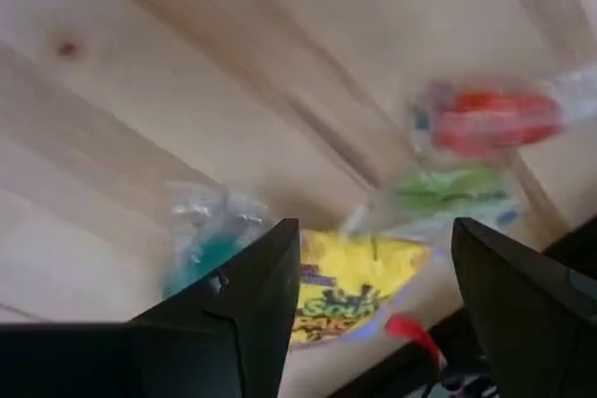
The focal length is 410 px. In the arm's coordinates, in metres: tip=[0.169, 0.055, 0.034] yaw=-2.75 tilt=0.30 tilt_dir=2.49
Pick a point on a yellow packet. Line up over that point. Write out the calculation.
Yellow packet: at (352, 288)
Spot straight below the gripper: (359, 148)
Gap right in the picture ~ -0.006 m
Gap up in the picture ~ -0.051 m
Picture right, in the arm's axes = (cos(yaw), sin(yaw)) = (cos(-2.75), sin(-2.75)) = (-0.924, -0.382)
Picture up, in the arm's axes = (-sin(yaw), cos(yaw)) = (0.382, -0.924)
Move = gap right * picture right + gap up * picture up = -0.006 * (-0.924, -0.382) + (-0.051) * (0.382, -0.924) = (-0.014, 0.049) m
Goal = tip + move = (0.169, 0.055) + (-0.014, 0.049) = (0.155, 0.104) m
Length of the move = sqrt((-0.014)**2 + 0.049**2) = 0.051 m
Lined up before moving (within 0.02 m)? 0.051 >= 0.02, so no
